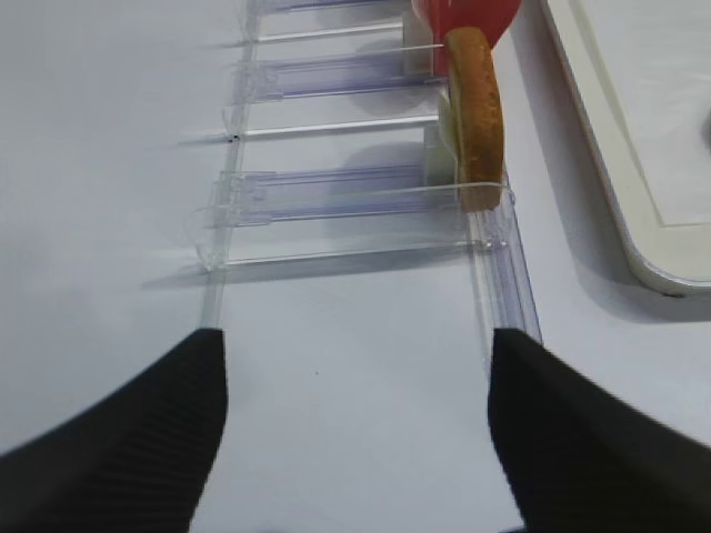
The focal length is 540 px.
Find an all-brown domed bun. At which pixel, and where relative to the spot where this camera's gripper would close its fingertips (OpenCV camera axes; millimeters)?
[478,111], offset (56, -89, 136)

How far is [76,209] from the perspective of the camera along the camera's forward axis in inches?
14.51

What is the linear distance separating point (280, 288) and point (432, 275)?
0.089 m

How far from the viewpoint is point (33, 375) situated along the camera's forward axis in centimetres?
30.4

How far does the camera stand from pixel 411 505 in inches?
9.76

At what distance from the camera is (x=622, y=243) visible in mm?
306

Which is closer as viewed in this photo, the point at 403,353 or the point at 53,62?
the point at 403,353

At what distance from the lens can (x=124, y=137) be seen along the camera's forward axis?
403 millimetres

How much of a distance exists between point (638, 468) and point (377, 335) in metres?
0.232

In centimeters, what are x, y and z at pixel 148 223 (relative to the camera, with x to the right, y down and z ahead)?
(-13.5, -1.1, 35.5)

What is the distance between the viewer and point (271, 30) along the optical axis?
0.457 m

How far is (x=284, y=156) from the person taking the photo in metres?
0.376

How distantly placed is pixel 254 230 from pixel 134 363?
103mm

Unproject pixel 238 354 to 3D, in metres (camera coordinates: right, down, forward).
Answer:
(-0.065, 0.062, 0.298)

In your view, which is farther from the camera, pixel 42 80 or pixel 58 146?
pixel 42 80

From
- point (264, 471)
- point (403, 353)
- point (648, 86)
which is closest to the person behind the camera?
point (264, 471)

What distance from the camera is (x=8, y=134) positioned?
0.417 meters

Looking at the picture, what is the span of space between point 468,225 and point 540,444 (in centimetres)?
24.3
